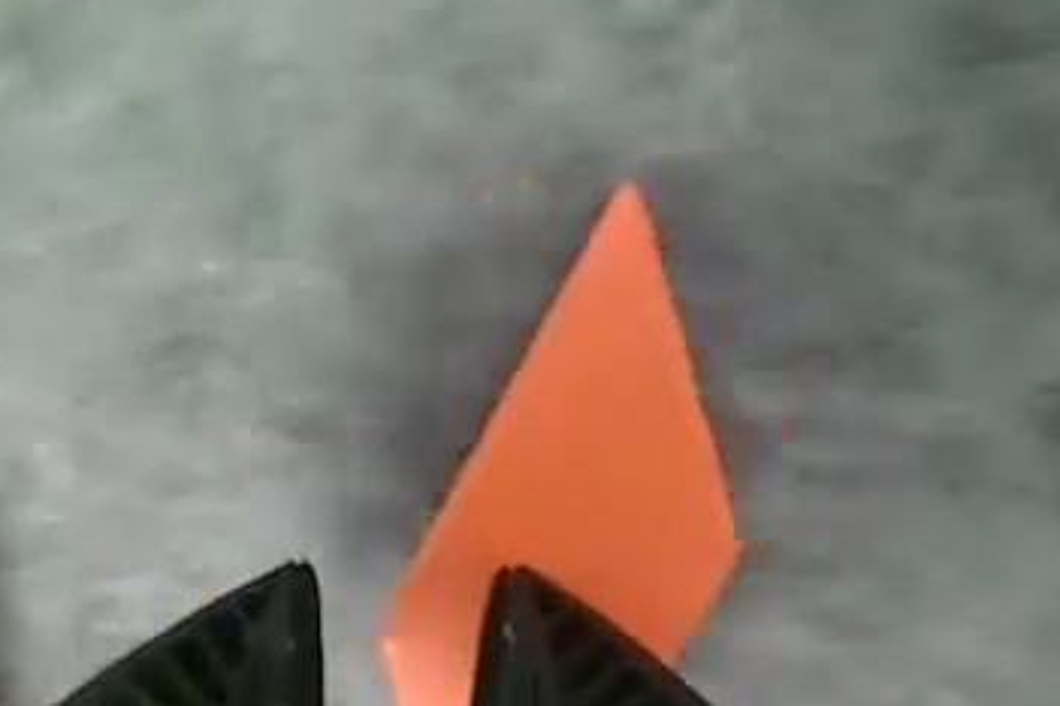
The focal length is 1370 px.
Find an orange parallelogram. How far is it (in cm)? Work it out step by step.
Location: (590, 481)
Endpoints: (441, 503), (687, 639)
Apparent size = √((687 − 441)² + (639 − 503)²) = 281 px
Actual size ≈ 2.7 cm
Distance = focal length × actual size / apparent size = 1370 × 2.7 / 281 = 13.2 cm
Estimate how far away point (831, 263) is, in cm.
12.4
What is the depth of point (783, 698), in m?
0.13
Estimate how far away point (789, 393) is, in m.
0.13
